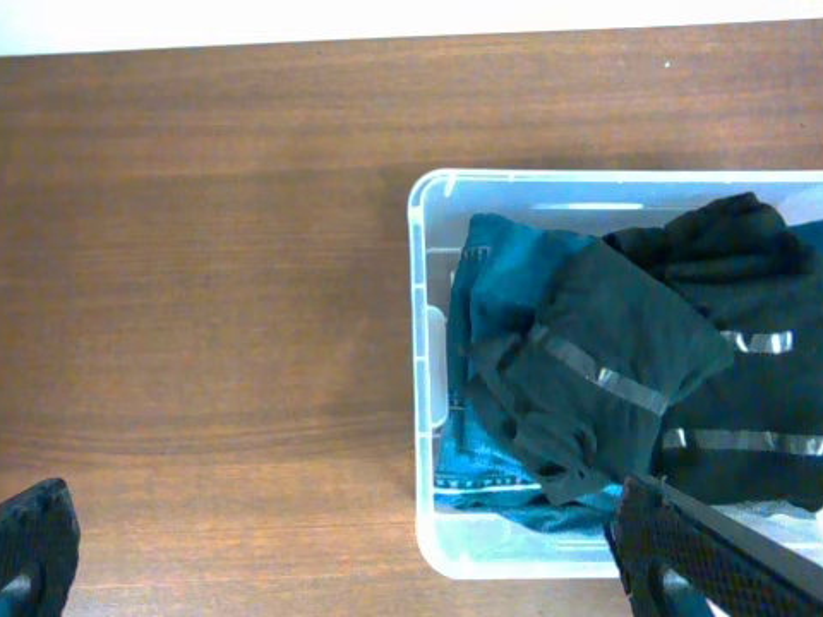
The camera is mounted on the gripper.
(1) Looking at the picture, what's the actual width of the black garment @ 576,384?
Solution: 150 mm
(2) Range to the container?
Solution: 438 mm
(3) What's the range from the camera to the black garment @ 576,384?
Solution: 366 mm
